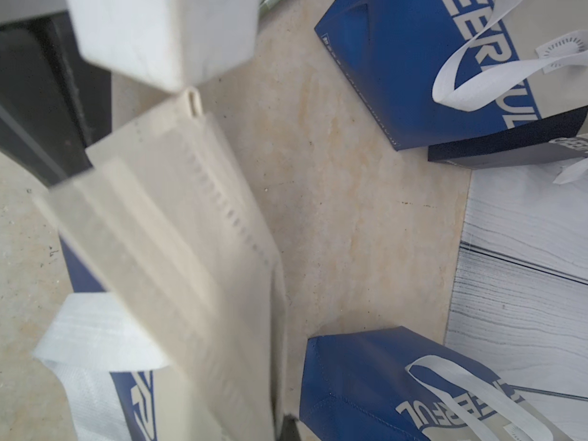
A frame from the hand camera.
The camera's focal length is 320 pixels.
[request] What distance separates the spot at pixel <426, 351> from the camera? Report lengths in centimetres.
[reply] about 39.3 centimetres
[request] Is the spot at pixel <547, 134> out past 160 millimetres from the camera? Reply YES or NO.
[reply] YES
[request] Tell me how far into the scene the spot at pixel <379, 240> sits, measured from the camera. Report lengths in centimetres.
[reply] about 47.5 centimetres
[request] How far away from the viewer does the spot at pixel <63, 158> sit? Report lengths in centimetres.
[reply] about 11.6 centimetres
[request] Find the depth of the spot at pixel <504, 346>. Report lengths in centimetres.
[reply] about 50.5 centimetres
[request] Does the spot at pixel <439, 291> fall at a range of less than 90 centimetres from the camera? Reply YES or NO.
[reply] YES
